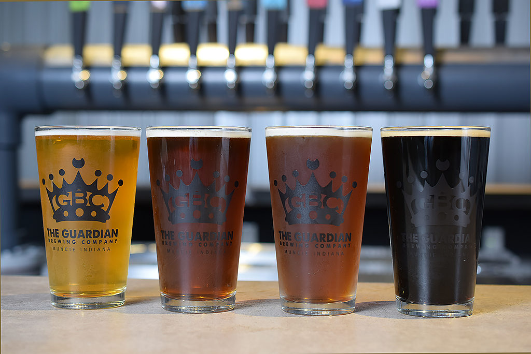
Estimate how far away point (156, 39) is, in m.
2.04
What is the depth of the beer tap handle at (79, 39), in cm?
205.3
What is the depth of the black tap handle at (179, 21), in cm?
222.1
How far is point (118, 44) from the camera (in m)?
2.03
